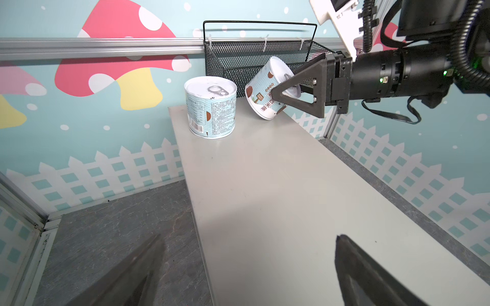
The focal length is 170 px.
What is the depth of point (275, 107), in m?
0.28
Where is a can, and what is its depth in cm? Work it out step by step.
Location: (274, 72)
Edge pixels: (253, 109), (289, 68)
Apparent size = √((289 - 253)² + (109 - 68)²) = 55 px
Physical size ≈ 8.6 cm
Distance = focal length × physical size / apparent size = 170 × 8.6 / 55 = 26.6 cm
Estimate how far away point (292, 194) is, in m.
0.20
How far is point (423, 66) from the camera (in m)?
0.19
